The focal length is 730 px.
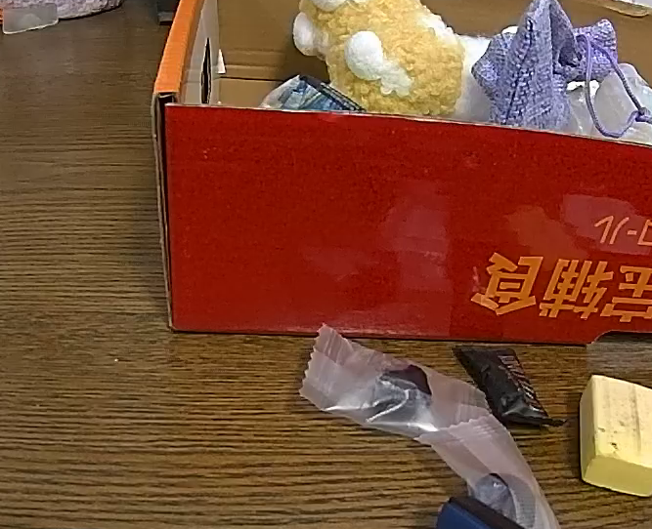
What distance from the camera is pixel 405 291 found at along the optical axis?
202 millimetres

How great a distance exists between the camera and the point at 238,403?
0.19 meters

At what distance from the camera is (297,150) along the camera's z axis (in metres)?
0.17

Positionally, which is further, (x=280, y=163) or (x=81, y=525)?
(x=280, y=163)

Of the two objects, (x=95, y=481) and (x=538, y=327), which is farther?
(x=538, y=327)

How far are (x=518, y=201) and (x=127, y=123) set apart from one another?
0.696ft

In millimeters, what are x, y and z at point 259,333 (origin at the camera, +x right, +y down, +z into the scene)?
(-19, 20, 209)

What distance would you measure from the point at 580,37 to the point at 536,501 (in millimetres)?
177

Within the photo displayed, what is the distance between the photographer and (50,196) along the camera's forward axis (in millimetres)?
268

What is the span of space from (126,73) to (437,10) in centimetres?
17.5

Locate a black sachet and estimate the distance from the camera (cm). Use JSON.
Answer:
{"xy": [504, 386], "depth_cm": 19.5}

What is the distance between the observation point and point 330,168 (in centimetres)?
17.8

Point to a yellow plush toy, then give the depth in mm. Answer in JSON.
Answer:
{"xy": [377, 40], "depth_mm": 293}

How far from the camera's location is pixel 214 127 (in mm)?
169

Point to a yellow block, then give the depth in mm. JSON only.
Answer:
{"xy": [619, 432], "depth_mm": 174}

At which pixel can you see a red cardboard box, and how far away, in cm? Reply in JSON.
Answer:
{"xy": [504, 250], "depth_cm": 19.6}

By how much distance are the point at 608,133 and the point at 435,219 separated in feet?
0.33

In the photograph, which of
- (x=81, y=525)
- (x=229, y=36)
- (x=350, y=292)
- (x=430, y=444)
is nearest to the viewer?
(x=81, y=525)

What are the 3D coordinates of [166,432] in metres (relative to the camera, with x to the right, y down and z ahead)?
(-0.039, 0.041, 0.174)

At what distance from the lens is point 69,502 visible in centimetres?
15.2

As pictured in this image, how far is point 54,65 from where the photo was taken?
40.3 centimetres
